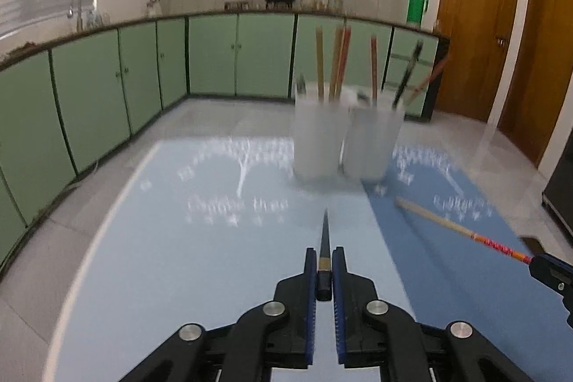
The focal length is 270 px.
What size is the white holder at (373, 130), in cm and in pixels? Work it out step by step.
Actual size ≈ 13.8 cm
Opposite edges: (365, 180), (381, 92)
Apparent size = √((381 - 365)² + (180 - 92)²) = 89 px
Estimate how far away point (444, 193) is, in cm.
41.0
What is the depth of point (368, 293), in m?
0.086
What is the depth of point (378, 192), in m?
0.393
